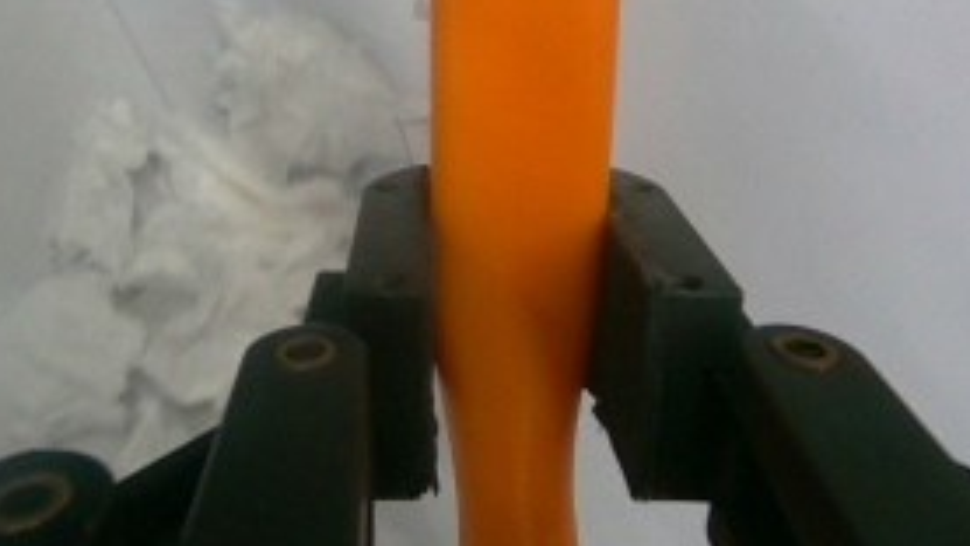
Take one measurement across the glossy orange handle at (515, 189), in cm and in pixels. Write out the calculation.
Physical size: about 2.1 cm
Opposite edges: (432, 189), (607, 189)
Size in the image = 607 - 432 = 175 px
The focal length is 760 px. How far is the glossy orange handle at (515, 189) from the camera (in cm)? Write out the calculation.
Distance from the camera = focal length * physical size / size in the image = 760 * 2.1 / 175 = 9.1 cm
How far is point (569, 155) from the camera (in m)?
0.087
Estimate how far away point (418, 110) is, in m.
0.234
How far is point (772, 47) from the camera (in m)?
0.244
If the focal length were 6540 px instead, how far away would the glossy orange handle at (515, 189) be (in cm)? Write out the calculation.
Distance from the camera = focal length * physical size / size in the image = 6540 * 2.1 / 175 = 78.5 cm
